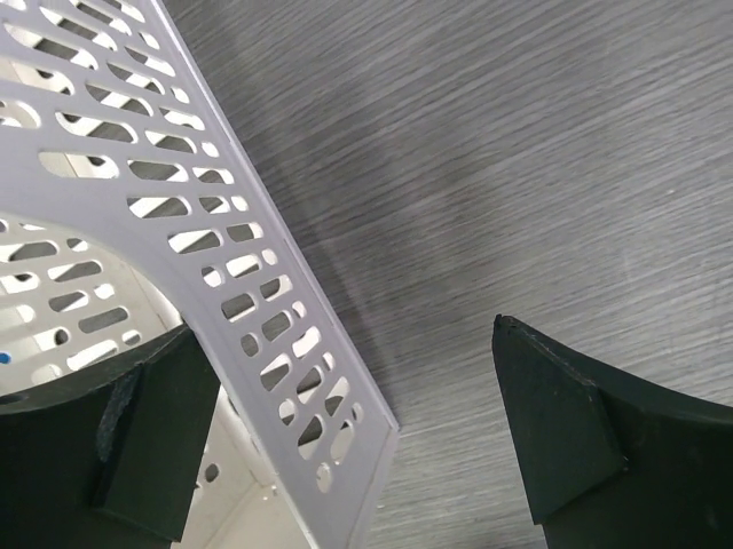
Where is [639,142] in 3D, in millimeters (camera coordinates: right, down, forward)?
(101, -49, 165)

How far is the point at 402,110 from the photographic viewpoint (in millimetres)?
182

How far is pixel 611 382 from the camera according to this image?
8.9 cm

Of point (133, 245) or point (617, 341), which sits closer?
point (133, 245)

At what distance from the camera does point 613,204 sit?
0.171 m

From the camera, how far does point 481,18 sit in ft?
0.555

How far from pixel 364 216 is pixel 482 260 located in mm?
53

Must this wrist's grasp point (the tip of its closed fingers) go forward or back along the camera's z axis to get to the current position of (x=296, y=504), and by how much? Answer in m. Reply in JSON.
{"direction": "back", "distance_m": 0.027}

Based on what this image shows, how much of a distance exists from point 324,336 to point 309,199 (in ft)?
0.199

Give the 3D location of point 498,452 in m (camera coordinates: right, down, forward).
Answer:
(0.059, 0.080, 0.200)

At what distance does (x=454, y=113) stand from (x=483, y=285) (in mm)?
71

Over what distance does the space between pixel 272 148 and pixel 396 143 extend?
0.056 m

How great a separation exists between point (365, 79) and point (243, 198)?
0.070m

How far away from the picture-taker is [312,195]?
197mm

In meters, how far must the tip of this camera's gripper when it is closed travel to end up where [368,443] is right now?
0.054

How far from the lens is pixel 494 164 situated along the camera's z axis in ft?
0.584

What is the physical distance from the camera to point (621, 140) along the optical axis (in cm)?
16.6

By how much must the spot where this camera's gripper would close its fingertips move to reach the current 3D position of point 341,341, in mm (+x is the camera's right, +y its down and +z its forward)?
(-9, 12, 47)

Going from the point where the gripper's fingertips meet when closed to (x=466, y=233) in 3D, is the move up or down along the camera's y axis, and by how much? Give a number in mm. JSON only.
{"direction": "up", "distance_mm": 35}

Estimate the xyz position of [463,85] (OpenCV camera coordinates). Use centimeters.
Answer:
(3.7, -7.4, 17.5)

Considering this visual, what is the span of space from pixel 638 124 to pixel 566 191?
34 mm

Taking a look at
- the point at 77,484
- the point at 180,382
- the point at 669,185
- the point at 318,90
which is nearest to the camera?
the point at 77,484

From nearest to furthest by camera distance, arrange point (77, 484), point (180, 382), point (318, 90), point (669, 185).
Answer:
point (77, 484) < point (180, 382) < point (669, 185) < point (318, 90)

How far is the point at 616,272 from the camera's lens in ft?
0.576

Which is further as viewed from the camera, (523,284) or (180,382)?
(523,284)

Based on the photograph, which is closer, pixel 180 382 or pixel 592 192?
pixel 180 382

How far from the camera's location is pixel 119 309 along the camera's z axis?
0.220m
